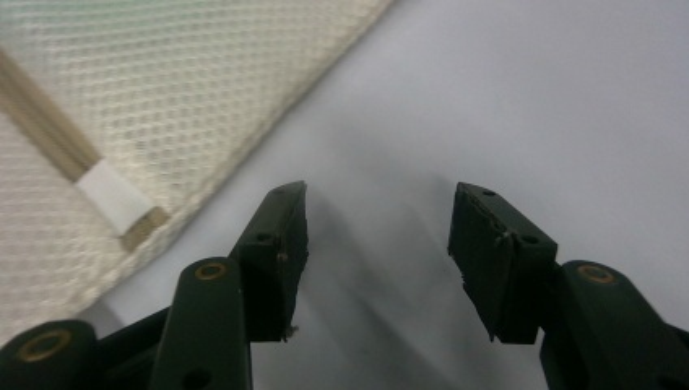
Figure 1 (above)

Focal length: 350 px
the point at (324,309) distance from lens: 11.6 cm
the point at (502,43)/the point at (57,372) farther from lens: the point at (502,43)
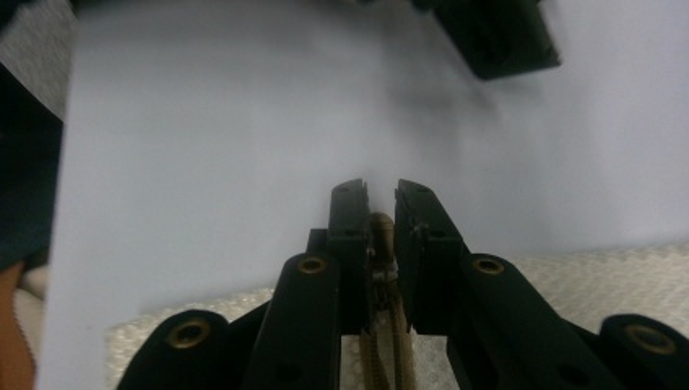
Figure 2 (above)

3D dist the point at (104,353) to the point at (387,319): 9.1 cm
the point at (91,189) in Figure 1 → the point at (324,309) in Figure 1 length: 9.0 cm
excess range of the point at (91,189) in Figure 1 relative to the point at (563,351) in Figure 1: 5.9 cm
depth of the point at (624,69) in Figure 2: 14.0 cm
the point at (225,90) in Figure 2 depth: 13.6 cm
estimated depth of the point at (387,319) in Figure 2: 9.6 cm
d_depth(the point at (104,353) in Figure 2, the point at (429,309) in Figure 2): 3.8 cm
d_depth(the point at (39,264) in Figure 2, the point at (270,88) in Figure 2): 5.8 cm
